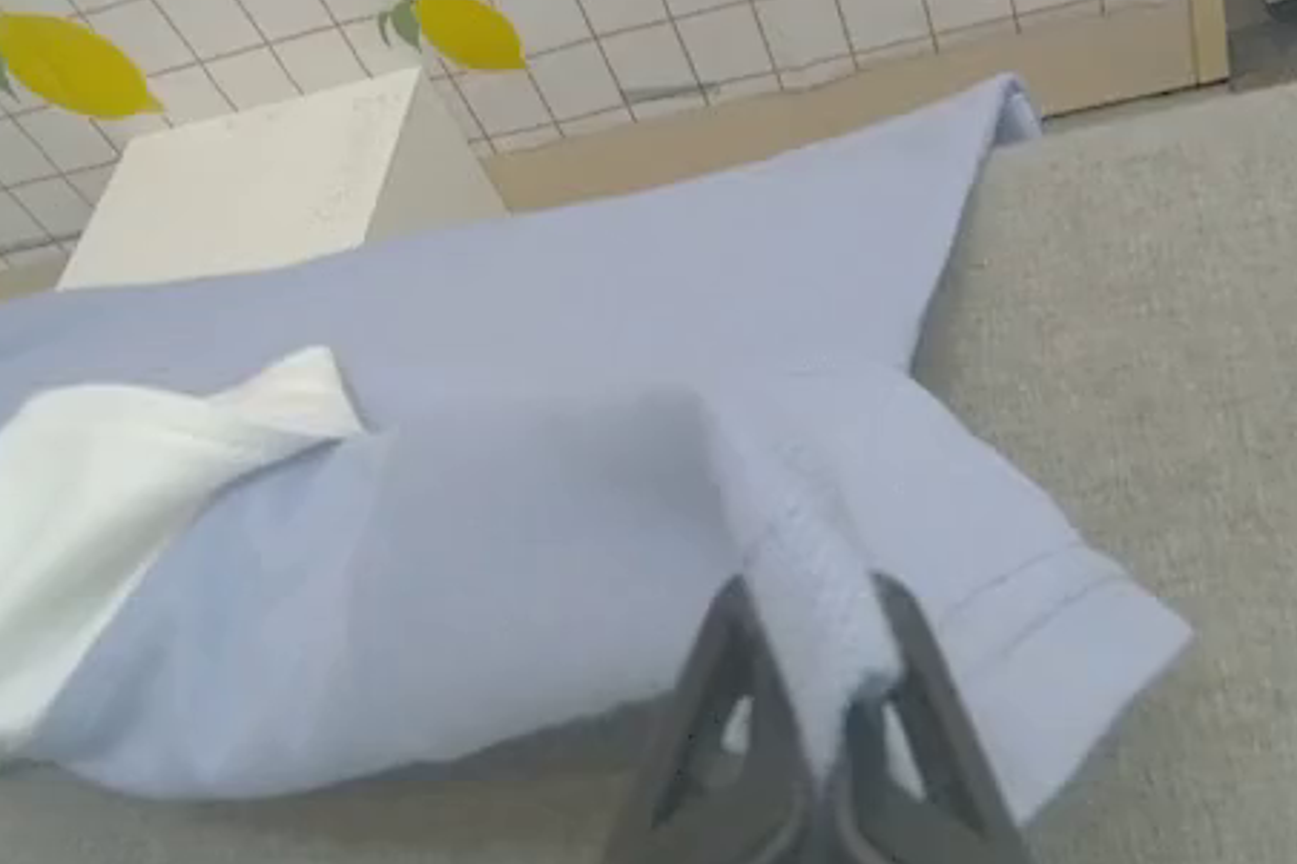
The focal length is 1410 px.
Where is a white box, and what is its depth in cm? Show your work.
Pixel: (279, 185)
Edge pixels: (83, 230), (468, 137)
Size in the image = √((468 − 83)² + (230 − 137)²) = 396 px
Physical size ≈ 22.8 cm
Distance from the camera = focal length × physical size / size in the image = 1410 × 22.8 / 396 = 81.2 cm
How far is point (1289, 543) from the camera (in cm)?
23.2
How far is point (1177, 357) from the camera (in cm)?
26.3
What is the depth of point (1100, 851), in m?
0.209
